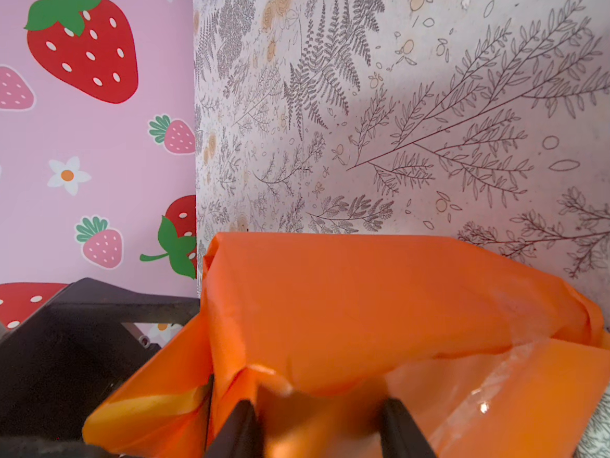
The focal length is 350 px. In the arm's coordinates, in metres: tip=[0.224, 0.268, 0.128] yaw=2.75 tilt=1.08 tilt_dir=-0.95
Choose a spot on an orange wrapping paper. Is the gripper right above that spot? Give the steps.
Orange wrapping paper: at (494, 327)
Spot straight below the gripper: (322, 423)
Gap right in the image ≈ 0.017 m
Gap up in the image ≈ 0.021 m
Image right, in the arm's axes = (cos(yaw), sin(yaw)) = (cos(2.75), sin(2.75)) = (-0.924, 0.382)
Image up, in the arm's axes = (-sin(yaw), cos(yaw)) = (-0.382, -0.924)
Move = gap right · image right + gap up · image up = 0.017 · (-0.924, 0.382) + 0.021 · (-0.382, -0.924) = (-0.024, -0.013) m
Target = tip + move = (0.224, 0.268) + (-0.024, -0.013) = (0.200, 0.255) m
Length of the move = √((-0.024)² + (-0.013)²) = 0.027 m
Lined up (within 0.02 m)? 0.027 ≥ 0.02, so no
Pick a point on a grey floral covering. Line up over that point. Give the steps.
Grey floral covering: at (546, 89)
Spot straight below the gripper: (322, 423)
Gap right in the image ≈ 0.004 m
Gap up in the image ≈ 0.109 m
Image right, in the arm's axes = (cos(yaw), sin(yaw)) = (cos(2.75), sin(2.75)) = (-0.924, 0.382)
Image up, in the arm's axes = (-sin(yaw), cos(yaw)) = (-0.382, -0.924)
Move = gap right · image right + gap up · image up = 0.004 · (-0.924, 0.382) + 0.109 · (-0.382, -0.924) = (-0.045, -0.099) m
Target = tip + move = (0.224, 0.268) + (-0.045, -0.099) = (0.179, 0.169) m
Length of the move = √((-0.045)² + (-0.099)²) = 0.109 m
Lined up before moving (within 0.02 m)? 0.109 ≥ 0.02, so no
